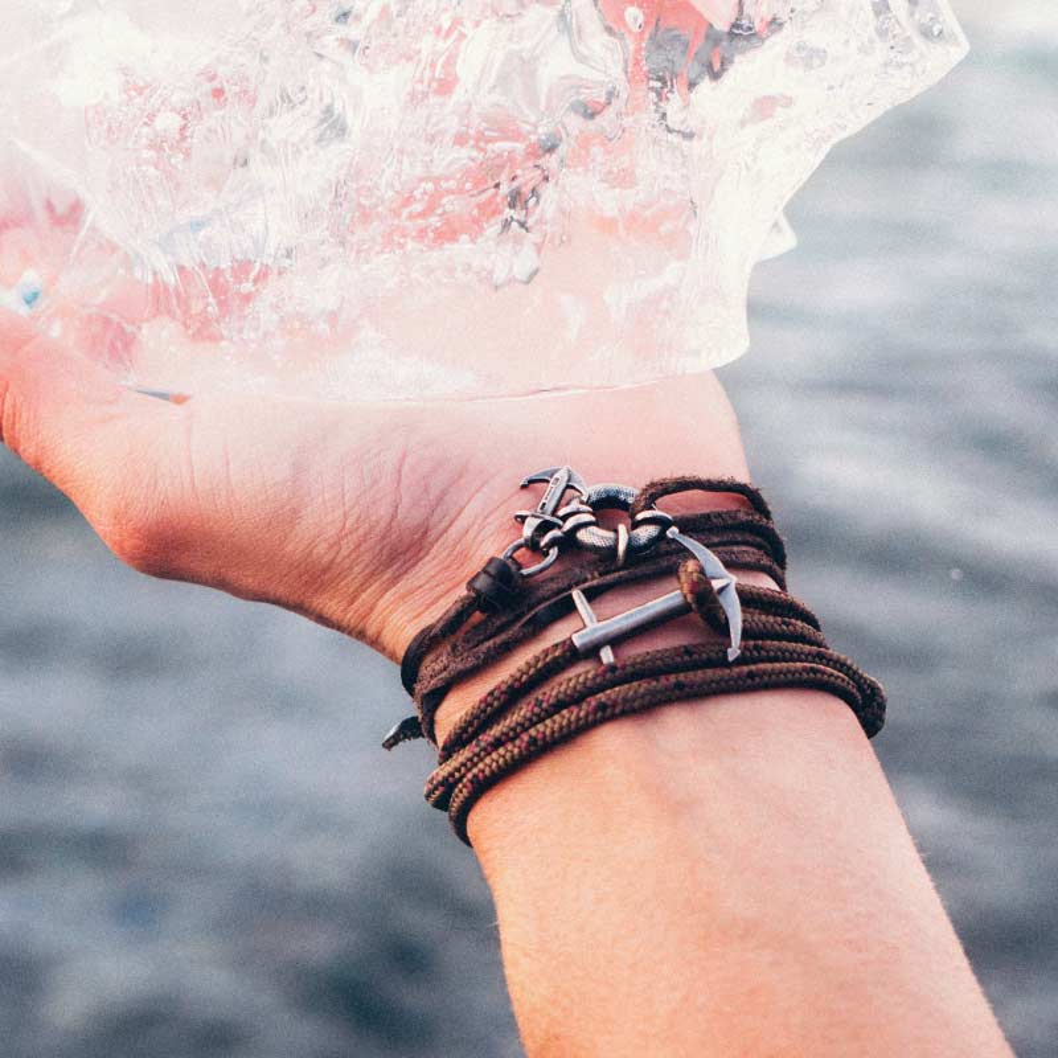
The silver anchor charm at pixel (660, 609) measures 2.2 cm across.
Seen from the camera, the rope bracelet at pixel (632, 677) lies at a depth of 30.5 cm.
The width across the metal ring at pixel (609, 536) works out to 1.3 cm.
